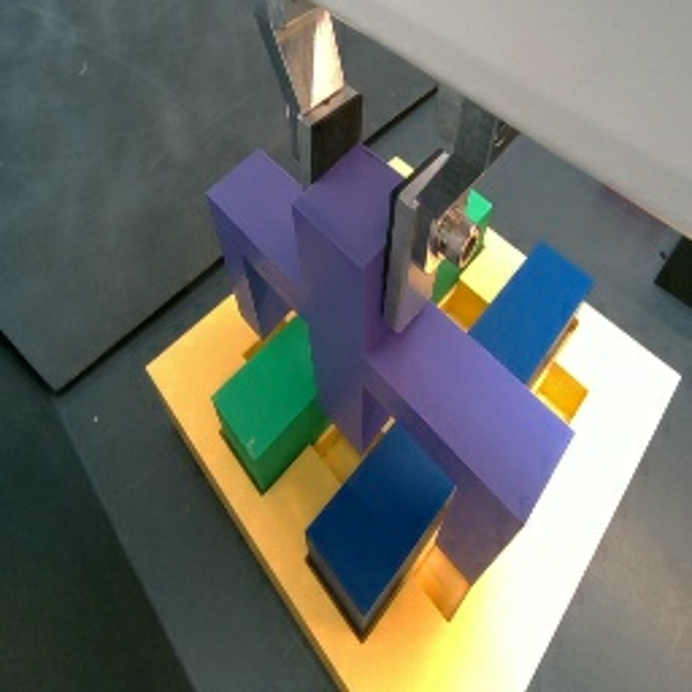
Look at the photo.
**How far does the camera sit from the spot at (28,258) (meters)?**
0.294 m

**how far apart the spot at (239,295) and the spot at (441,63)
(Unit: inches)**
6.8 in

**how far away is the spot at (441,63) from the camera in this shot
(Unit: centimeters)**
6.7 cm

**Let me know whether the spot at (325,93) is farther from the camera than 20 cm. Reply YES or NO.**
NO

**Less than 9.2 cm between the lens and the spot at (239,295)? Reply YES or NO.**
NO

